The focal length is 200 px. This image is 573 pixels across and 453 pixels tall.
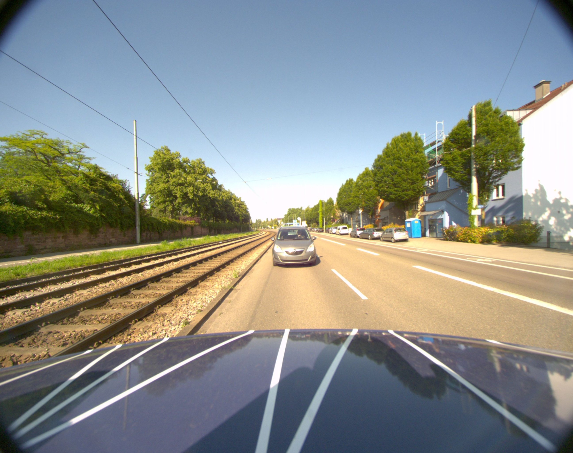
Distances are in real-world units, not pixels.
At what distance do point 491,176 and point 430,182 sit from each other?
11085 mm

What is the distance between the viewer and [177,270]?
8760 millimetres

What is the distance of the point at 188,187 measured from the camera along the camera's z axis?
111 ft

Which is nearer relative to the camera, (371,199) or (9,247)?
(9,247)

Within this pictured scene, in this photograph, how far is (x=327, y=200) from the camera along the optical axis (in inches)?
2633

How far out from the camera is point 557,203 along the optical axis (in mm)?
15586

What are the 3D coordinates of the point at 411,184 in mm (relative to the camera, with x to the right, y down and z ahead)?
(15161, -5372, 24696)

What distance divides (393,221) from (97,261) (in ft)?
110

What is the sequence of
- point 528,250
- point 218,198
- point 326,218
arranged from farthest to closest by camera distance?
point 326,218 → point 218,198 → point 528,250

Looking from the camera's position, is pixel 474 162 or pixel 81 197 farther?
pixel 474 162

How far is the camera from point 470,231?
15.7m

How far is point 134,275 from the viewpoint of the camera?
7572mm

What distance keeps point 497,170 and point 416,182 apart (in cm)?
931

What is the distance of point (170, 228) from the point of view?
25.3 metres

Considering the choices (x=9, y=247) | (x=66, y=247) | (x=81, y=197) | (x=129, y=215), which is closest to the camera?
(x=9, y=247)

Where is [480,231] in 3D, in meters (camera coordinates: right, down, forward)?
(14.65, 0.20, 15.32)

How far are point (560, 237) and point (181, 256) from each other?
92.4 ft

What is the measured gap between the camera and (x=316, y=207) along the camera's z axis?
78233 mm

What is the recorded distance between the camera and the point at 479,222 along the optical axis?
1923 centimetres

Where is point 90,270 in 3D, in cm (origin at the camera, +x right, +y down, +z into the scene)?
(-803, 170, 819)

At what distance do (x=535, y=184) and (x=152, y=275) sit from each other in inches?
1030

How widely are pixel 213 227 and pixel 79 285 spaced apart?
3602cm

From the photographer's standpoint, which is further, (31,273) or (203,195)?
(203,195)
